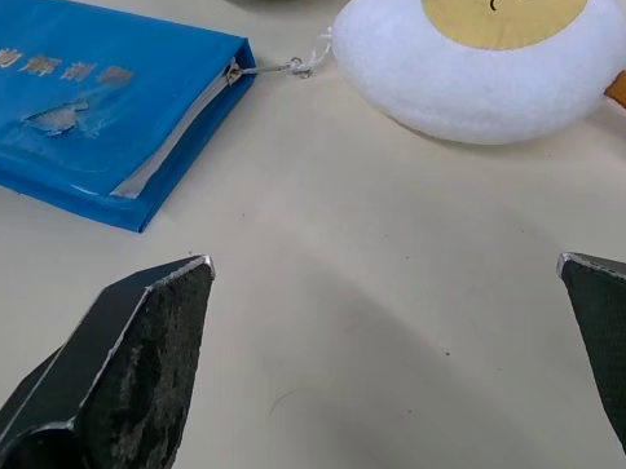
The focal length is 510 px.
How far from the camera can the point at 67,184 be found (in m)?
0.162

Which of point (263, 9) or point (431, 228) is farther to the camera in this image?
point (263, 9)

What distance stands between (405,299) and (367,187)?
0.042 m

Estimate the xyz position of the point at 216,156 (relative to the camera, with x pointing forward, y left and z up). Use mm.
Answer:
(187, 35, 29)

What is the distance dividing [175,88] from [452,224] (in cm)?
10.7

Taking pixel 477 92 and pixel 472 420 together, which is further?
pixel 477 92

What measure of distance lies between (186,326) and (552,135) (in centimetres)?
14.4

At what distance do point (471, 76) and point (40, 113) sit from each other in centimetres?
14.7

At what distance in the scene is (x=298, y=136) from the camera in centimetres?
18.6

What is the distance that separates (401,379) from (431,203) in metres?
0.059

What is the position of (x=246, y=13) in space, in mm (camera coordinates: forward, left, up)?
(231, 30, 101)

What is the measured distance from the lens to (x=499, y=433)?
11.6 centimetres

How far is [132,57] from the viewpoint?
7.64 inches

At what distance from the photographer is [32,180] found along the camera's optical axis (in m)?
0.178

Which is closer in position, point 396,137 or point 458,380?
point 458,380

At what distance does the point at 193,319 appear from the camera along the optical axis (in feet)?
0.295

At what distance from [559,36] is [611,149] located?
0.145 ft

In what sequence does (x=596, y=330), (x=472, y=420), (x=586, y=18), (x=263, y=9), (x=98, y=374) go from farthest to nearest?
1. (x=263, y=9)
2. (x=586, y=18)
3. (x=472, y=420)
4. (x=596, y=330)
5. (x=98, y=374)

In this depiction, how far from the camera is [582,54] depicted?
0.148 meters

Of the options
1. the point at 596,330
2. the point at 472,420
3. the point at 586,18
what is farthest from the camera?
the point at 586,18

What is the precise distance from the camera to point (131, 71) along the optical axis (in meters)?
0.189

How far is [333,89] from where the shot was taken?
0.646ft

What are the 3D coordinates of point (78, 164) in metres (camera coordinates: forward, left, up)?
(0.166, 0.075, 0.023)
